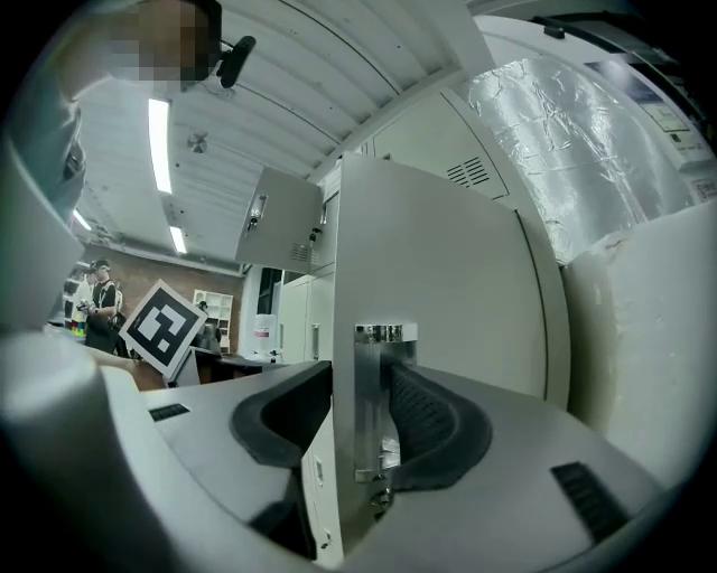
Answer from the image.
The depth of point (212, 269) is four hundred seven centimetres.
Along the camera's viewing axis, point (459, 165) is twenty-six centimetres out.
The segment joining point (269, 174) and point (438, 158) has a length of sixty-two centimetres.
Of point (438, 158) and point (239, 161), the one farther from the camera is point (239, 161).
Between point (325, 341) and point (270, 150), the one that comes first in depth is point (325, 341).
